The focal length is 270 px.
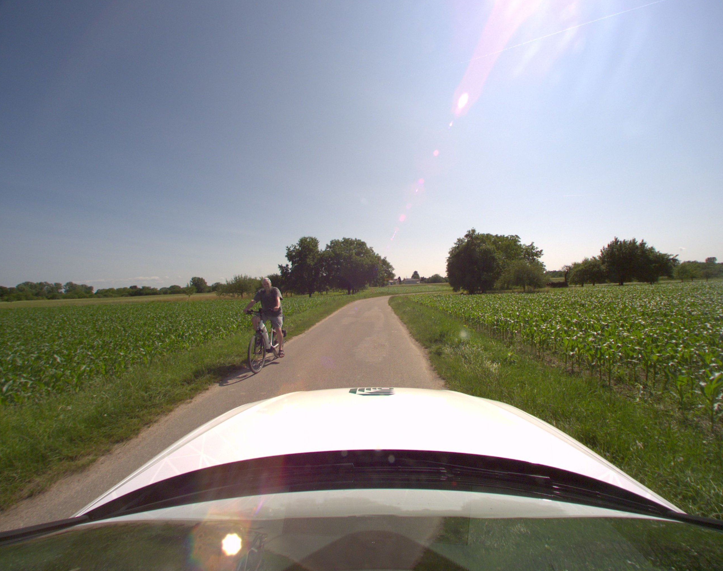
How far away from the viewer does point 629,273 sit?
49198mm

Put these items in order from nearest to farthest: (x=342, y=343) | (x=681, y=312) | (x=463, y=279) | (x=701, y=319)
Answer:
(x=342, y=343), (x=701, y=319), (x=681, y=312), (x=463, y=279)

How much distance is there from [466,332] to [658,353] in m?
3.46

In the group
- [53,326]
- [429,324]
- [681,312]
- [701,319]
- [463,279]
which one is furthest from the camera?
[463,279]

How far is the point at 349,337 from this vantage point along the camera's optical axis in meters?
8.21

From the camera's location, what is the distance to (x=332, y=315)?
51.4 feet

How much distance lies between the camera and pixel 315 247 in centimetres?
6112

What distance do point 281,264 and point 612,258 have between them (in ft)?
222

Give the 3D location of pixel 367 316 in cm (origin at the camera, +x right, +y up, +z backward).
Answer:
(30, -152, -1364)

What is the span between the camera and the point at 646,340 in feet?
19.4

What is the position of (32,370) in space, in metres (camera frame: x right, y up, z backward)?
(-8.26, -2.10, -7.05)

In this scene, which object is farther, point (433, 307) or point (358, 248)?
point (358, 248)

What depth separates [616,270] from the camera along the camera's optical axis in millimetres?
49332

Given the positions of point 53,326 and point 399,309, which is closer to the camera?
point 399,309

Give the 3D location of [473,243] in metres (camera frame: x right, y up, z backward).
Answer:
(17.09, 6.37, -41.35)

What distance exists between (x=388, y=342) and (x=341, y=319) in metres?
5.91

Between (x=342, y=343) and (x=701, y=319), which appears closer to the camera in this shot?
(x=342, y=343)

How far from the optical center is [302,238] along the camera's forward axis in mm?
60870

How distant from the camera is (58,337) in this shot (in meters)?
14.4

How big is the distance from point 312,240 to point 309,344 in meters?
56.8

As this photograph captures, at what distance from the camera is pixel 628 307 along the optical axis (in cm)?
1327

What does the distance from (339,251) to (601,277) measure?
49.4 metres

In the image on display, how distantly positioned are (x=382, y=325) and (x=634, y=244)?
6341cm
